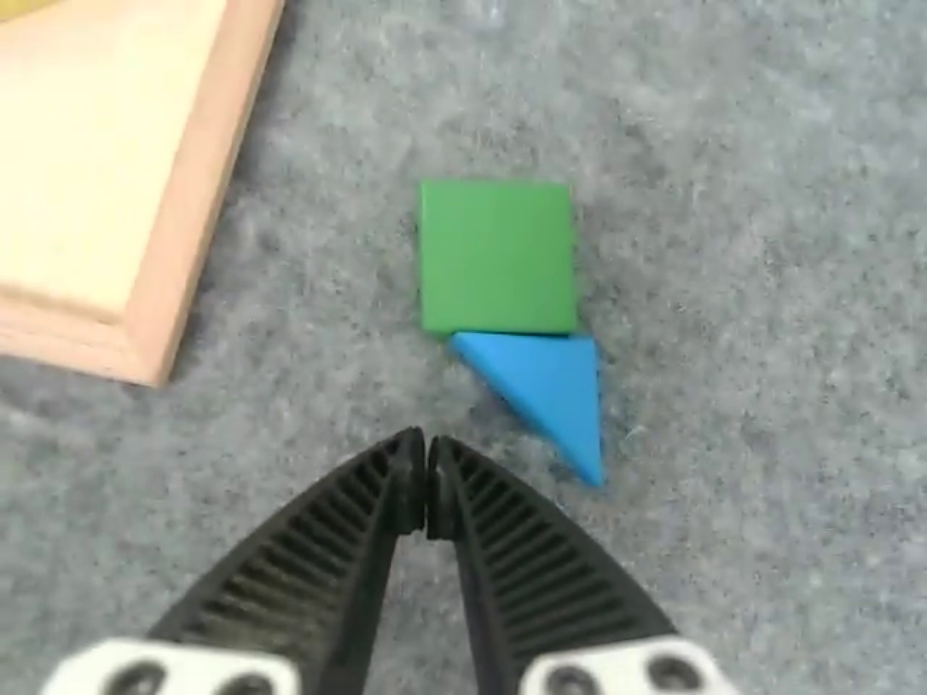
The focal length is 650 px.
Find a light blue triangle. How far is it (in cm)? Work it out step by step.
Pixel: (543, 388)
Edge pixels: (520, 416), (592, 343)
Span in the image = sqrt((592 - 520)**2 + (416 - 343)**2) = 103 px
Physical span ~ 2.4 cm
Distance from the camera = focal length * physical span / span in the image = 650 * 2.4 / 103 = 15.1 cm
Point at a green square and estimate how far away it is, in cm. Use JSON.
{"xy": [496, 257], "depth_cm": 15.0}
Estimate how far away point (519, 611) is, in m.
0.085
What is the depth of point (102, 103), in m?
0.139
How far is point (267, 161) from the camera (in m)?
0.151
